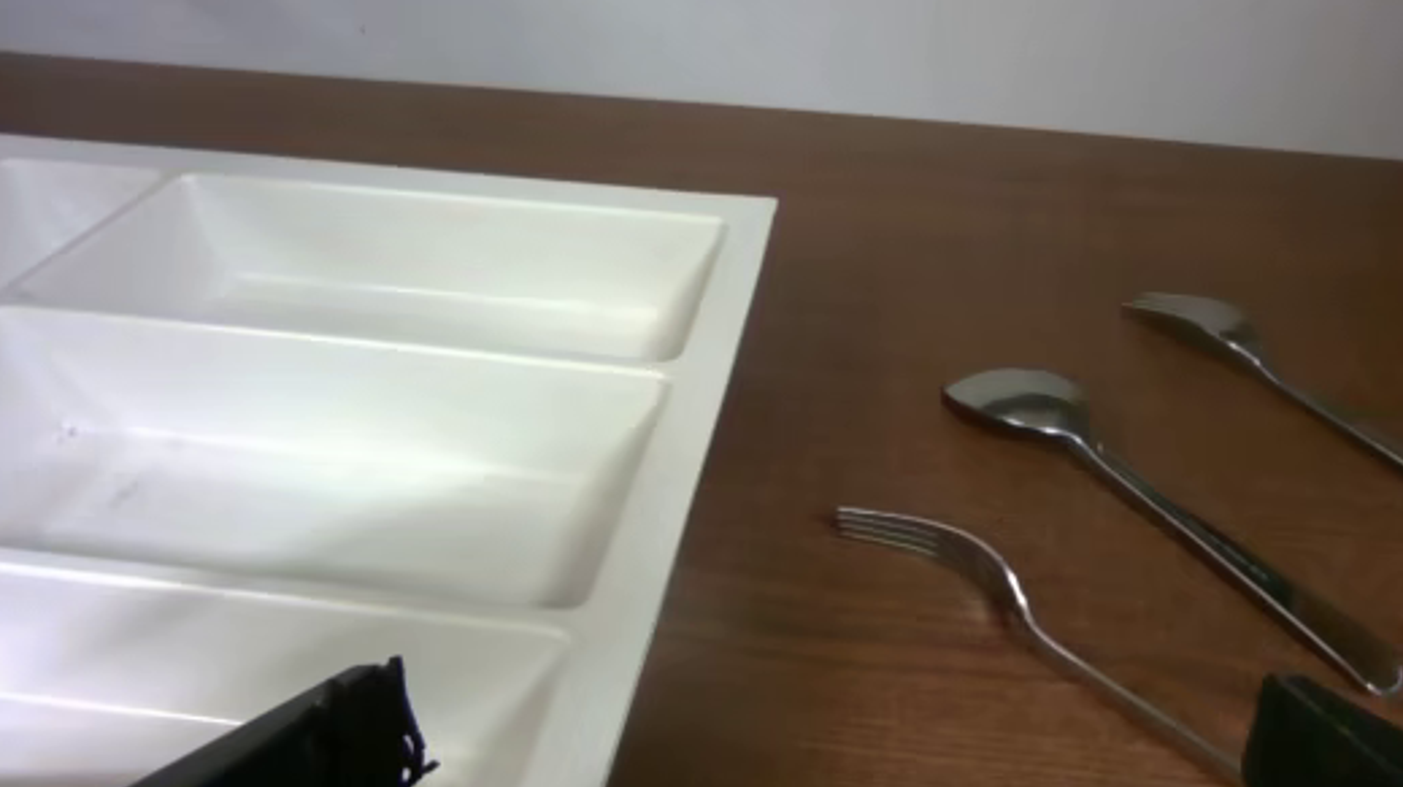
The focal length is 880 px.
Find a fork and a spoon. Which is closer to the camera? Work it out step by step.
Fork: at (1204, 317), depth ≈ 40.3 cm
Spoon: at (1020, 398), depth ≈ 35.4 cm
Comparison: 35.4 < 40.3
Answer: spoon
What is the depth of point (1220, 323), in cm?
39.9
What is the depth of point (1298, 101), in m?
0.558
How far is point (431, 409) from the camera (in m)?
0.311
